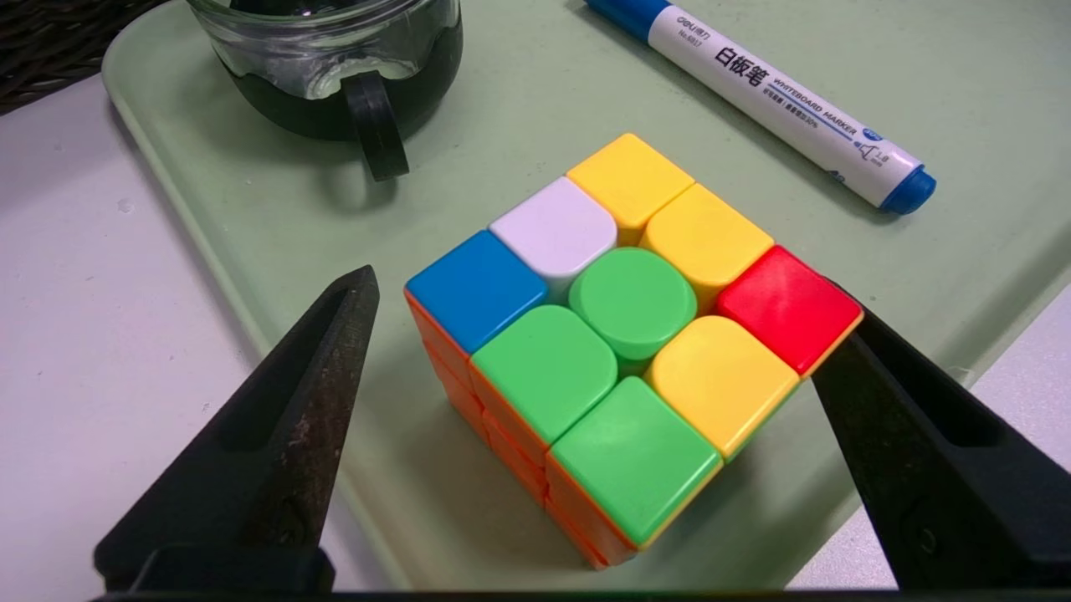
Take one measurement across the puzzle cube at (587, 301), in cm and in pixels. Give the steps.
Actual span ≈ 5.4 cm
Edges: (500, 217), (740, 450)
Span in pixels = √((740 - 500)² + (450 - 217)²) = 334 px
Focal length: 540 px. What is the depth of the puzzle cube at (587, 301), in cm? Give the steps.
Depth = focal length × actual span / span in pixels = 540 × 5.4 / 334 = 8.7 cm
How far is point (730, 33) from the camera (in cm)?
20.9
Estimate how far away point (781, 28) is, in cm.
21.1
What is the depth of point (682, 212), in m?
0.10
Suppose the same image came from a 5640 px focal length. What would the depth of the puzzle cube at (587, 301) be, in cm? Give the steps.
Depth = focal length × actual span / span in pixels = 5640 × 5.4 / 334 = 91.2 cm
